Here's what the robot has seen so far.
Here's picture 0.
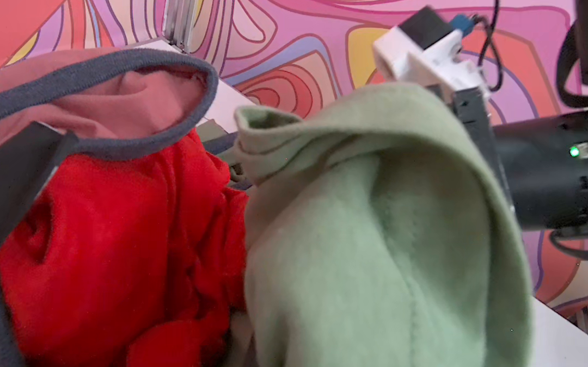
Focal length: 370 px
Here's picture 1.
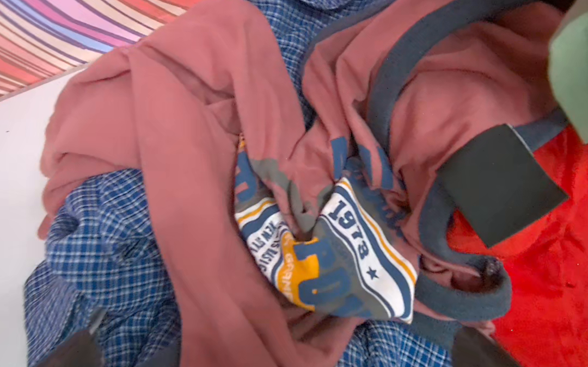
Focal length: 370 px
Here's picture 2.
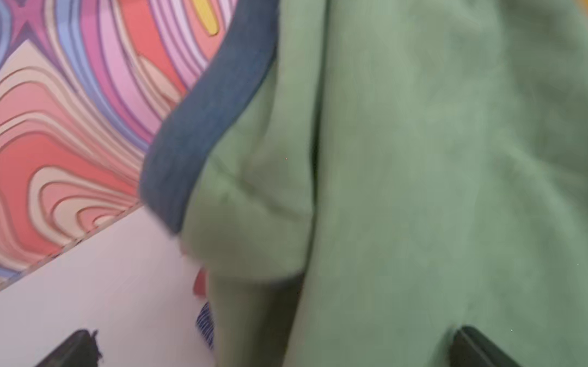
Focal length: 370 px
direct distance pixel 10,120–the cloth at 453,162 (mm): 524
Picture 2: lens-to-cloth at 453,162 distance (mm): 93
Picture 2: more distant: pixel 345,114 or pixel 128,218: pixel 128,218
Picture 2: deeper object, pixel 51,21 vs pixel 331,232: pixel 51,21
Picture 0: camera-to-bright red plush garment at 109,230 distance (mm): 112
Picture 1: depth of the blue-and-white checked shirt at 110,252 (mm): 189
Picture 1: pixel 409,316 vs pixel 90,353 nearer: pixel 90,353
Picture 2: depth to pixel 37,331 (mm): 415
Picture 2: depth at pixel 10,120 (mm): 431
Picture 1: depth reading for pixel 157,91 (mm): 205
